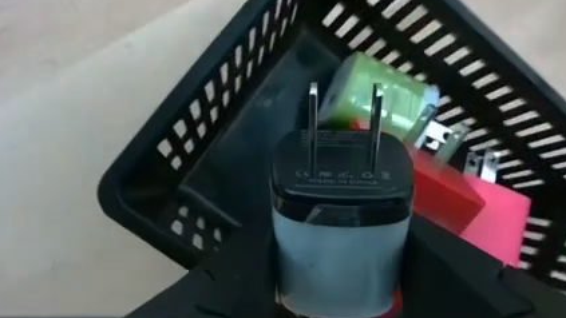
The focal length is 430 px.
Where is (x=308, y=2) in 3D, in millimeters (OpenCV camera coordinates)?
(9, -56, 153)

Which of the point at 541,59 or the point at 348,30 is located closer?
the point at 348,30

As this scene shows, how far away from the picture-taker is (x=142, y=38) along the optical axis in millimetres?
161

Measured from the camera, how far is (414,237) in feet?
0.291

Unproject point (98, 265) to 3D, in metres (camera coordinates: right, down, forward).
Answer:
(-0.064, 0.037, 0.153)

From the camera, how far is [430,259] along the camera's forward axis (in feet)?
0.266

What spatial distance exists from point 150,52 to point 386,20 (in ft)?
0.282

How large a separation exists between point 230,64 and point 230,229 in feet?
0.219

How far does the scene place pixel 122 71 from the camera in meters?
0.159

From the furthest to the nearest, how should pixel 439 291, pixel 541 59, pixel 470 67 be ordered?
pixel 541 59, pixel 470 67, pixel 439 291

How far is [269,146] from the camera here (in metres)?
0.169

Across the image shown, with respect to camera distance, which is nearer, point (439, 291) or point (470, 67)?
point (439, 291)

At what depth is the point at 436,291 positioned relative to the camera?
79 mm

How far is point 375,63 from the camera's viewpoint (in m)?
0.147

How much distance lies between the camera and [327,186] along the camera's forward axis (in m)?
0.085

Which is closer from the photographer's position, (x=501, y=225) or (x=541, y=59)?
(x=501, y=225)

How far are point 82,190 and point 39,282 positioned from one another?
1.31 inches

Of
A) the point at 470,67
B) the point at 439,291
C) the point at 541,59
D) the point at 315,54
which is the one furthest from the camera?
the point at 541,59

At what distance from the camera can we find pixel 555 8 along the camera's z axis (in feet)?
0.702

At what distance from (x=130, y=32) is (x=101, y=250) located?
79mm

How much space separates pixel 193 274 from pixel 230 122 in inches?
3.92

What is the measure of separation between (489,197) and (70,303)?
0.150m

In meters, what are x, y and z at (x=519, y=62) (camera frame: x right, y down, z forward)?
(0.072, -0.030, 0.128)
